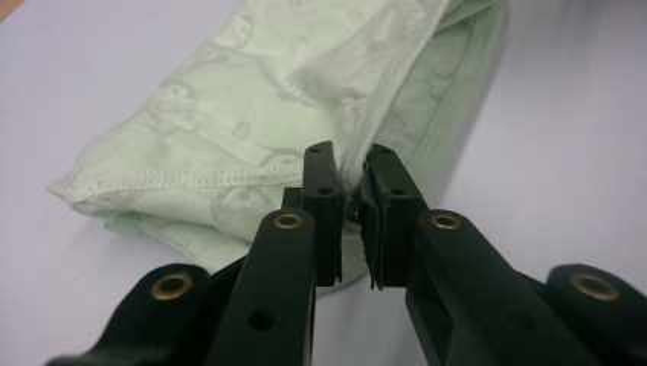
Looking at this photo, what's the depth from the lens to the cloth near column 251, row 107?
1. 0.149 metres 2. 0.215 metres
1
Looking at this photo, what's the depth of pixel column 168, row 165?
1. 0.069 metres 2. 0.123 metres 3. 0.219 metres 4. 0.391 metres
2
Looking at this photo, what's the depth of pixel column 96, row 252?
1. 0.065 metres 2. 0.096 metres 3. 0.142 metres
3
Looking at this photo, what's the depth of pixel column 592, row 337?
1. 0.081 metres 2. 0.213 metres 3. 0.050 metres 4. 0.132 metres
3
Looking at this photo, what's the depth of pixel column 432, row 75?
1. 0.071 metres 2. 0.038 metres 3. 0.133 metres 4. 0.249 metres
3
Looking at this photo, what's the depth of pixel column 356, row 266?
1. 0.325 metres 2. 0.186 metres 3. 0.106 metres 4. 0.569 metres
3
